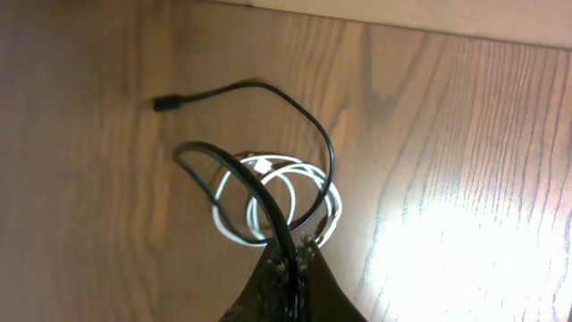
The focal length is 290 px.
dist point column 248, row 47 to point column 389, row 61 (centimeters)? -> 14.6 centimeters
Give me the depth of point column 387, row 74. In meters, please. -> 0.297 meters
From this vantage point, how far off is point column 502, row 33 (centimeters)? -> 28.4 centimeters
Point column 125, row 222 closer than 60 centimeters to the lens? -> yes
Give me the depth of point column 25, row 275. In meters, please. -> 0.344 meters
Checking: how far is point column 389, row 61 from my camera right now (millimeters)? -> 295 millimeters
